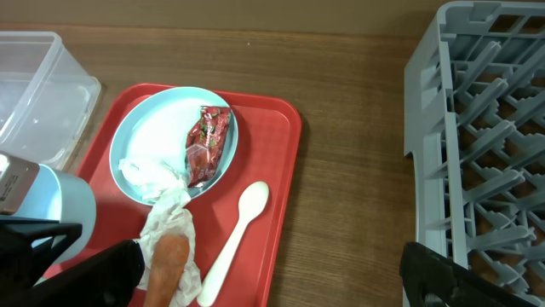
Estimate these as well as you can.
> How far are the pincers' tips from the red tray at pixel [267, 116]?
Close to 32.0cm.
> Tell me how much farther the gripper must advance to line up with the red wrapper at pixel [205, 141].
It's 27.7cm.
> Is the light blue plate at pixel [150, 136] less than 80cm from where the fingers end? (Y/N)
Y
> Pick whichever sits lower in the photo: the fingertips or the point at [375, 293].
In the photo, the point at [375, 293] appears lower than the fingertips.
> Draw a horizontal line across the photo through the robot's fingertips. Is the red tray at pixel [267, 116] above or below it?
The red tray at pixel [267, 116] appears above the robot's fingertips in the photo.
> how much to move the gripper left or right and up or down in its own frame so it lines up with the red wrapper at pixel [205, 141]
It's 8.9cm to the left and 7.2cm down.
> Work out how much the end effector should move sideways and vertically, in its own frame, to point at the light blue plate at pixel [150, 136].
You'd move 17.9cm to the left and 7.6cm down.
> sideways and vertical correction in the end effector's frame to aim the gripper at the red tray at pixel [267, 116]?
Move the gripper 0.4cm to the left and 4.8cm down.
